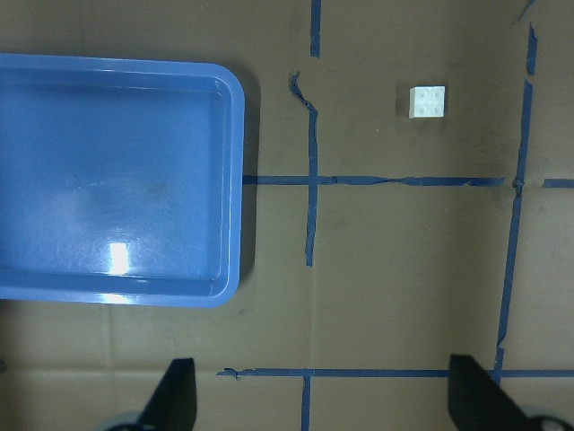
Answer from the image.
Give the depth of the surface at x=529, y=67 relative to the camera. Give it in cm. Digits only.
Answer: 45.6
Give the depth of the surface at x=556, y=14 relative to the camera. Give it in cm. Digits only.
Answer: 44.7
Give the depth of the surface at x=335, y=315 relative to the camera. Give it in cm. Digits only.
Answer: 50.4
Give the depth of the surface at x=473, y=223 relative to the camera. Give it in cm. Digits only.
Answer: 48.6
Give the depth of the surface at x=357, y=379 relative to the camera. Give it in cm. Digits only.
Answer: 51.8
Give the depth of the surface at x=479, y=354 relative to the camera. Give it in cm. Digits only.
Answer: 51.4
